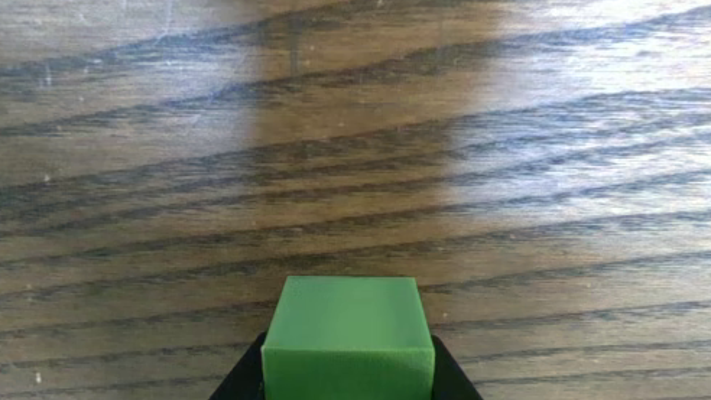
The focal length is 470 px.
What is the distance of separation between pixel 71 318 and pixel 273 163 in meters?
0.055

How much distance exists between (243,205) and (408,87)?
38 mm

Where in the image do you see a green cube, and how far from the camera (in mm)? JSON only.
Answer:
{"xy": [348, 384], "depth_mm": 72}

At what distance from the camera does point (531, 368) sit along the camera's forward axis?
101mm

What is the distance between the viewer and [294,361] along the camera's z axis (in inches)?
2.81

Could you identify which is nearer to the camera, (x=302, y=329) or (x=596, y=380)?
(x=302, y=329)

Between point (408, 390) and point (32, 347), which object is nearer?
point (408, 390)

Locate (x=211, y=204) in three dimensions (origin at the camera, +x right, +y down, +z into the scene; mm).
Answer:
(-28, 1, 91)

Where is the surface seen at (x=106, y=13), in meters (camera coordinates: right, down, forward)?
(-0.044, -0.033, 0.083)

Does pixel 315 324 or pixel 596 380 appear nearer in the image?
pixel 315 324

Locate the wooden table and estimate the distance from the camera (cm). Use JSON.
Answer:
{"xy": [348, 124], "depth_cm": 8.8}

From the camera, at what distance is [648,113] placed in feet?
0.287

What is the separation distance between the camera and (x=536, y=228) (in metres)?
0.093

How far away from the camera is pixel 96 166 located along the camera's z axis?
8.9cm

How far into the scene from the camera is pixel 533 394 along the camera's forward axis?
0.102 m

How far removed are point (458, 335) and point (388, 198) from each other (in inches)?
1.32

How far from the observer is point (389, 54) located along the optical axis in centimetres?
8.5

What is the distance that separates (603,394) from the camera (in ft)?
0.336

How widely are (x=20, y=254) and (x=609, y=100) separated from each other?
0.386ft
